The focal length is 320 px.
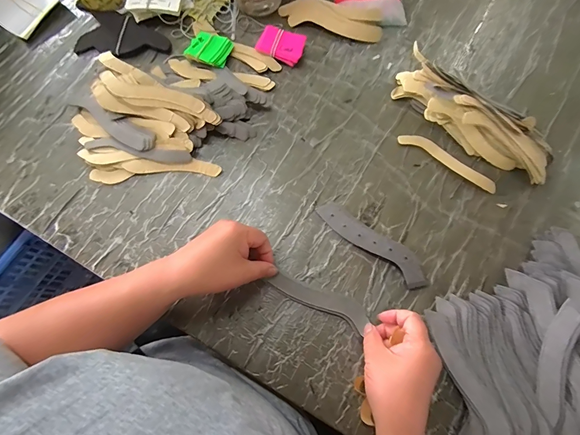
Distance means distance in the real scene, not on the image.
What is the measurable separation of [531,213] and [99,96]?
2.033 feet

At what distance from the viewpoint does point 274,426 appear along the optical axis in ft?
1.088

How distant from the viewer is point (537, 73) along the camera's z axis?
1.628 feet

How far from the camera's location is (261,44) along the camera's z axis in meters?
0.507

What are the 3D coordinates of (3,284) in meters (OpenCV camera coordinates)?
(-0.561, 0.133, 0.645)

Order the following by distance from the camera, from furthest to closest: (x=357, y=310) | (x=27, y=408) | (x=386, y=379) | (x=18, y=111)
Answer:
(x=18, y=111) → (x=357, y=310) → (x=386, y=379) → (x=27, y=408)

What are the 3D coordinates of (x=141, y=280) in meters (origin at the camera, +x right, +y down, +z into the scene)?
(-0.152, 0.065, 0.332)

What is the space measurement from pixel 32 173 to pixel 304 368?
0.453 metres

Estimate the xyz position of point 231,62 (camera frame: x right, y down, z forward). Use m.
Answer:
(-0.091, -0.241, 0.511)

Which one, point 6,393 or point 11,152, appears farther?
point 11,152

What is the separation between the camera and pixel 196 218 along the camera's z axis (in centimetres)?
43.5

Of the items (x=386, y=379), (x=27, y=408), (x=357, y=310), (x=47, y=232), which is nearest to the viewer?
(x=27, y=408)

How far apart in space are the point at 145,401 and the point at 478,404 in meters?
0.331

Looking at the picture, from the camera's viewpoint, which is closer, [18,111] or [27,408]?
[27,408]

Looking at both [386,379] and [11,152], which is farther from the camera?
[11,152]

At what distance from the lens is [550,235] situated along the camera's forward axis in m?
0.406

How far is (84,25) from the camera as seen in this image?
0.536 meters

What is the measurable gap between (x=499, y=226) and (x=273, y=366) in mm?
342

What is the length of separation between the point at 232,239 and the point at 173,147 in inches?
7.44

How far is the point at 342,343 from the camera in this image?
14.88 inches

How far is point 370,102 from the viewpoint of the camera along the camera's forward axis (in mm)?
487

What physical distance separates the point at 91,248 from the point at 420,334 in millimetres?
410

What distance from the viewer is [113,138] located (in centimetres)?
46.5
